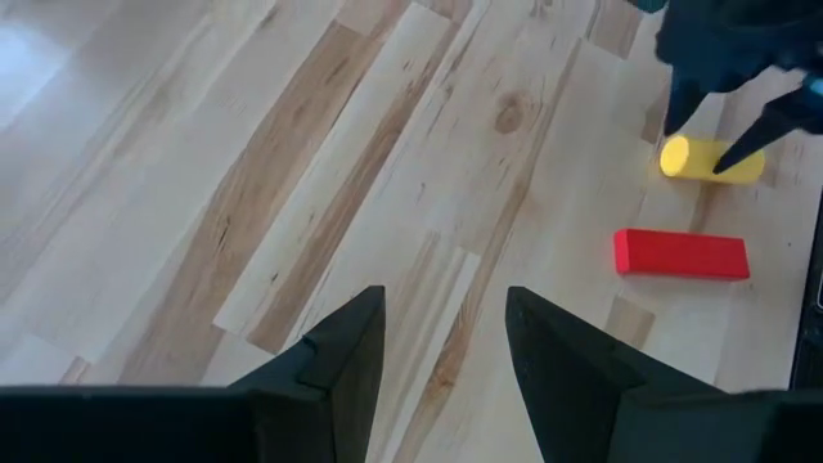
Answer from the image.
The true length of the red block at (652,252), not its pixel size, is 9.3 cm.
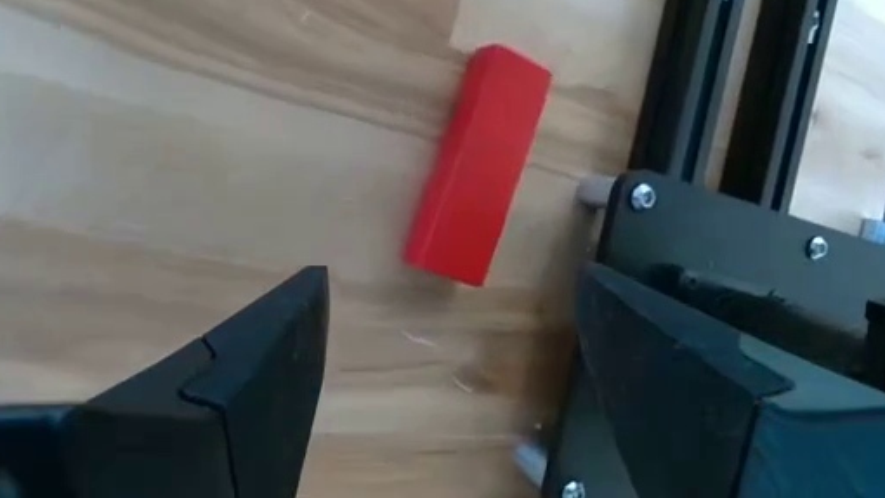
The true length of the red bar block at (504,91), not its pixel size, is 7.7 cm.
